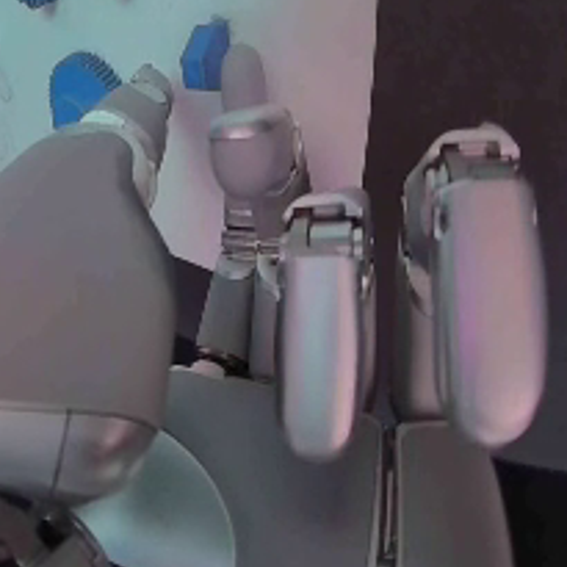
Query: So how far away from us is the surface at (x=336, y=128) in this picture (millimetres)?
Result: 148 millimetres, roughly.
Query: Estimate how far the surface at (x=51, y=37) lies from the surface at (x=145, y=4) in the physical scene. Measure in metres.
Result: They're about 0.076 metres apart.
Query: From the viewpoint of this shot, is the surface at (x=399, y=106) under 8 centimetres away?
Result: No
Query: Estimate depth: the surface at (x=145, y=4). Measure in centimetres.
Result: Close to 13.5 centimetres.
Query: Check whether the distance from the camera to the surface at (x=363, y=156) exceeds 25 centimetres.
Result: No
